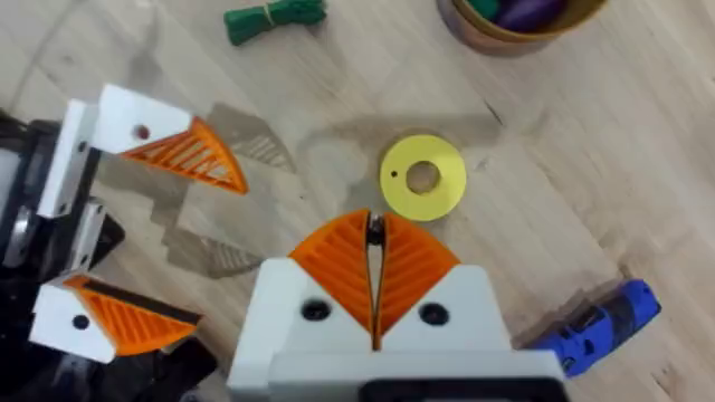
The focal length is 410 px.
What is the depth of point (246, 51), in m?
0.401
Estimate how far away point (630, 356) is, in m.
0.485
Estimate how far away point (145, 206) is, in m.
0.427
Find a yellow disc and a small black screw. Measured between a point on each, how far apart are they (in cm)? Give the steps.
Yellow disc: pixel (422, 207), depth ~ 42.3 cm
Small black screw: pixel (432, 312), depth ~ 13.7 cm
Gap across the image ~ 4.8 cm
Depth gap = 42.3 - 13.7 = 28.6 cm
Straight-line distance = sqrt(gap across the image**2 + depth gap**2) = sqrt(4.8**2 + 28.6**2) = 29.0 cm
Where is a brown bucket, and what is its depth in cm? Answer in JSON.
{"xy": [493, 34], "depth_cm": 35.1}
